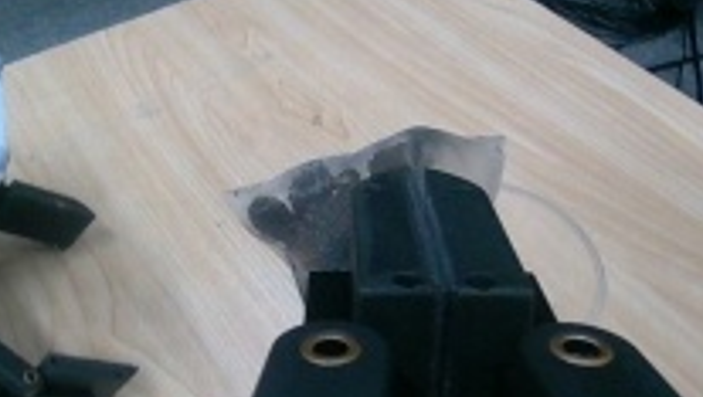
Q1. How far into the scene is the point at (480,320), counting from the camera?
(a) 3.2 in
(b) 13.8 in
(c) 1.5 in
(d) 6.6 in
A1. (a)

Q2. How far do you reckon the point at (140,215) is from the point at (565,381)?
(a) 20.5 in
(b) 12.3 in
(c) 56.9 in
(d) 34.1 in
A2. (b)

Q3. Which of these two is further from the camera: the point at (480,388), the point at (246,395)?
(a) the point at (246,395)
(b) the point at (480,388)
A3. (a)

Q4. What's the depth of the point at (565,381) in this frame?
(a) 1.8 in
(b) 2.7 in
A4. (b)

